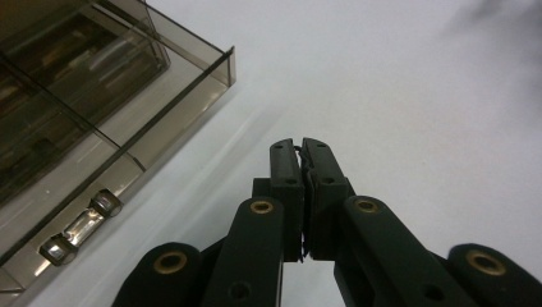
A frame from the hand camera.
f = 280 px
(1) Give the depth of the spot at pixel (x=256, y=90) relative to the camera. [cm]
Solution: 21.6cm
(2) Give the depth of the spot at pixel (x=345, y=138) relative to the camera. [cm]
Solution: 19.8cm
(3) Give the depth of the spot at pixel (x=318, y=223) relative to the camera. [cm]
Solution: 8.0cm
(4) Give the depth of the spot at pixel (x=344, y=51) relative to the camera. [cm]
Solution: 23.8cm
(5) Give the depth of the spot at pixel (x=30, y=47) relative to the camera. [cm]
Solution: 22.2cm
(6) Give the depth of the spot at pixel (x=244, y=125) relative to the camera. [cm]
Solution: 20.1cm
